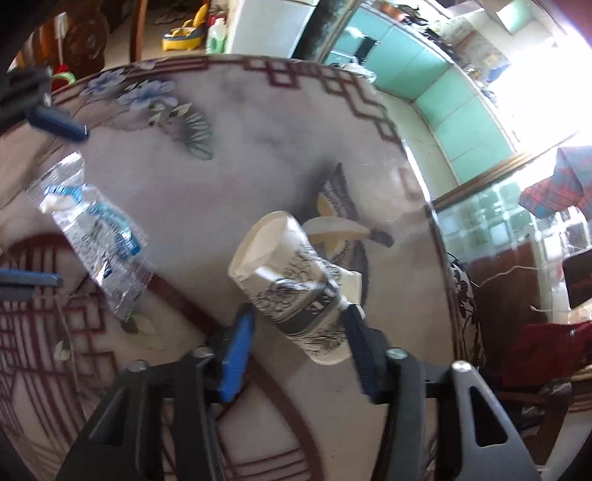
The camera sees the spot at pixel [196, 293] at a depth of 14.3 centimetres.
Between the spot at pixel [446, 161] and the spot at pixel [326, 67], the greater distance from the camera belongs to the spot at pixel [446, 161].
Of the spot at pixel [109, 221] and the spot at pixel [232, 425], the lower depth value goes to the spot at pixel [109, 221].
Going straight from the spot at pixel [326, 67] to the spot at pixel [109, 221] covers 34.5 centimetres.
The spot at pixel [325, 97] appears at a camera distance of 23.7 centimetres.
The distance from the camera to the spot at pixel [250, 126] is 19.0 centimetres.
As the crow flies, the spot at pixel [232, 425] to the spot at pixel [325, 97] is 34.7 centimetres.
